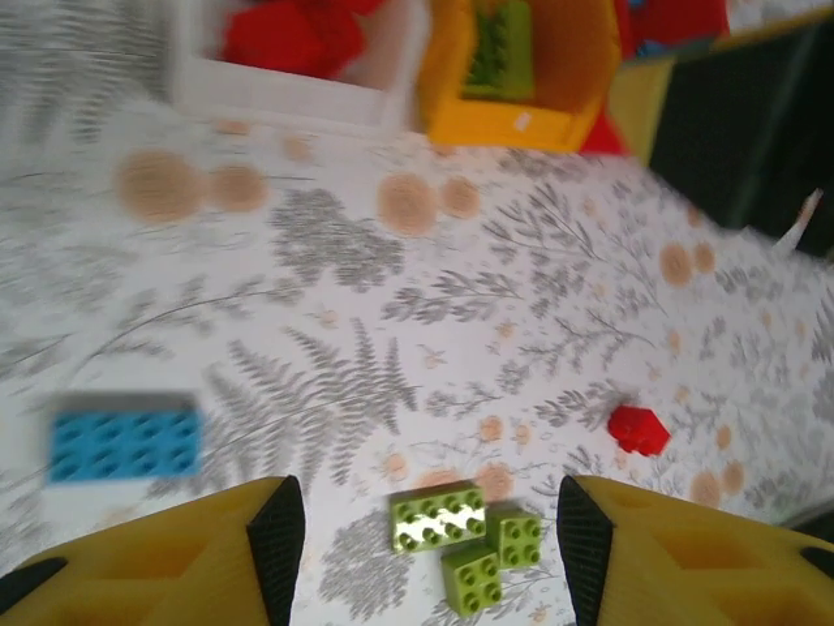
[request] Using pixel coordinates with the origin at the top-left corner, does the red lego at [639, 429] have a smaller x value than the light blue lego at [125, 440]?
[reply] no
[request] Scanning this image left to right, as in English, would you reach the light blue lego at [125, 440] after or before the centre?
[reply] before
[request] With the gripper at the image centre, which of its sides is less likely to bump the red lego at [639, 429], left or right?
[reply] left
